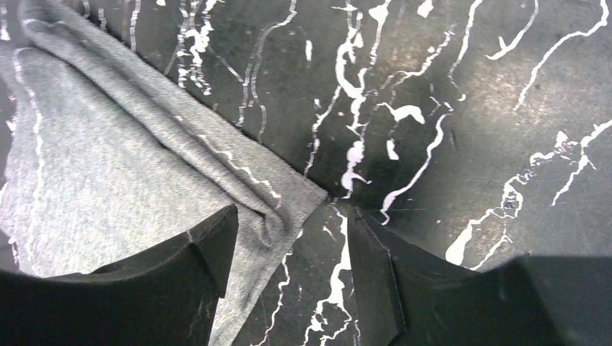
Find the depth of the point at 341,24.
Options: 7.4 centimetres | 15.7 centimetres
15.7 centimetres
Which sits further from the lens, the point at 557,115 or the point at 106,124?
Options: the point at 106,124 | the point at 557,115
the point at 106,124
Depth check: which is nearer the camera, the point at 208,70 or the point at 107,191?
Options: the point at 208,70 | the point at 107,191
the point at 208,70
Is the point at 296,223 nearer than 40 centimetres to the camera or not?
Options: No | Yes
Yes
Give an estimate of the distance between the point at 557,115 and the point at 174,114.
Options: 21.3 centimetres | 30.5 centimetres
21.3 centimetres
